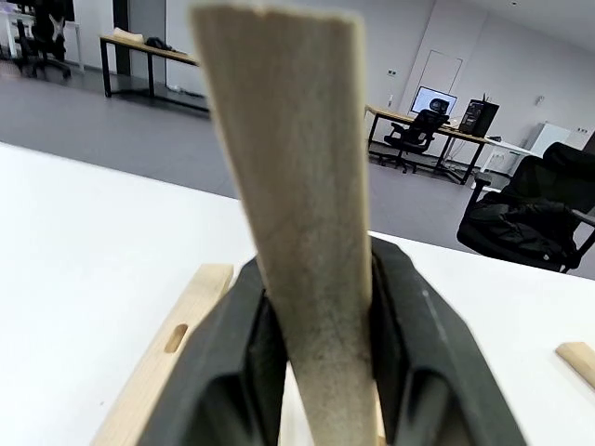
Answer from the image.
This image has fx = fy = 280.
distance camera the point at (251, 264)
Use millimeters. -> 73
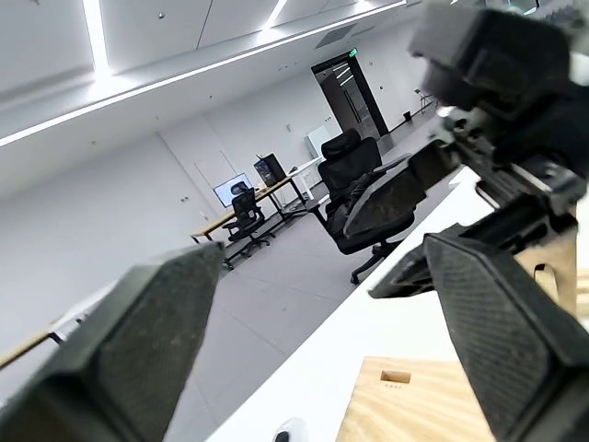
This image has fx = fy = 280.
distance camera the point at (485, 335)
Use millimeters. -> 65
